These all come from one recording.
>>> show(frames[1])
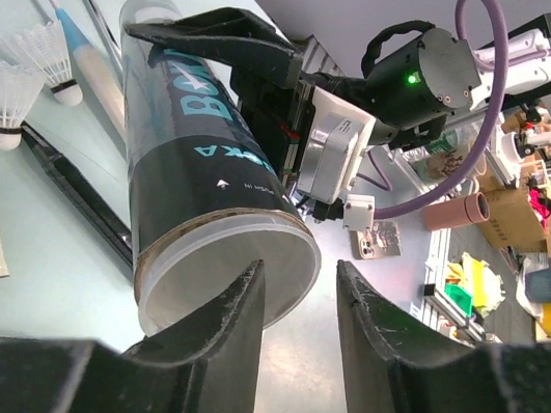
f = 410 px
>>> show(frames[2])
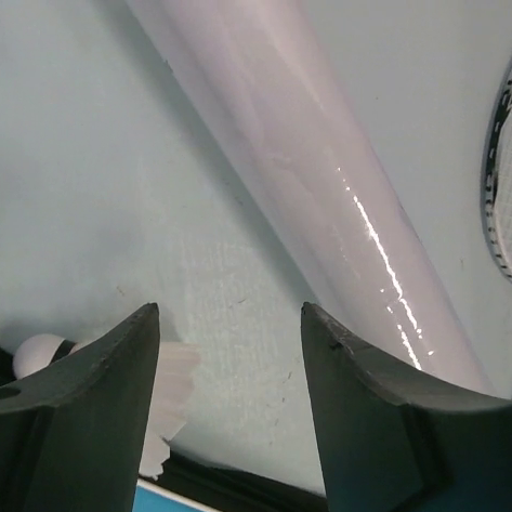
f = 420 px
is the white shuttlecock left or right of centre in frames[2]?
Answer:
left
